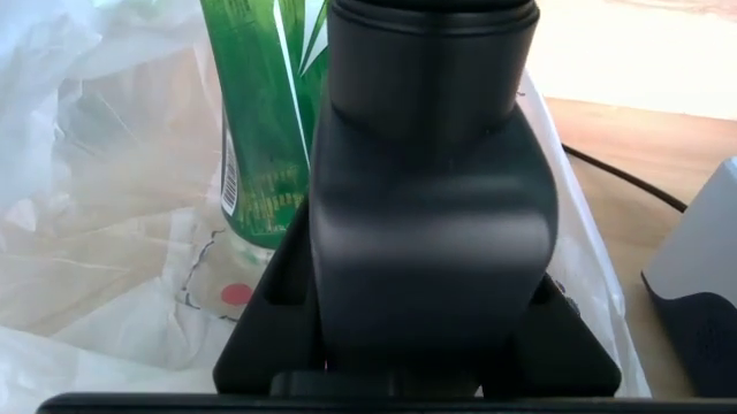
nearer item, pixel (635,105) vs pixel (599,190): pixel (599,190)
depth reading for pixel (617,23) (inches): 15.3
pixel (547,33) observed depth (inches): 16.1
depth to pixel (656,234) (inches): 9.0
